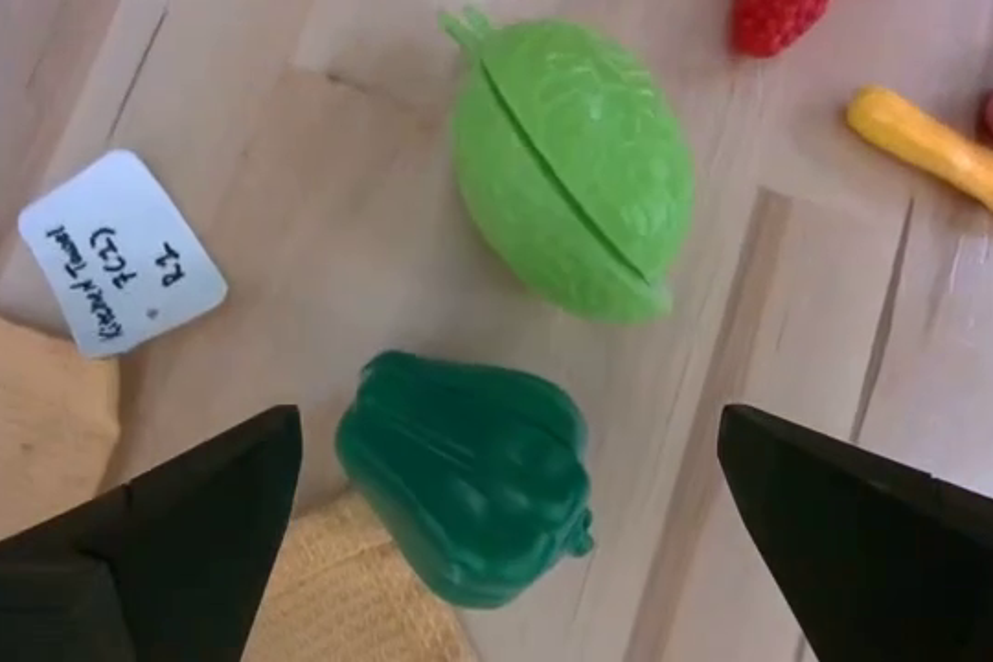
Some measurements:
Once the image is turned upside down by a half-turn rotation, is the small white handwritten tag at (133, 274) on the right or left of the bright green rounded toy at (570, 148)?
Answer:
right
If this photo were rotated 90 degrees clockwise, would the bright green rounded toy end up above or below the small white handwritten tag at (133, 274)?
Answer:
below
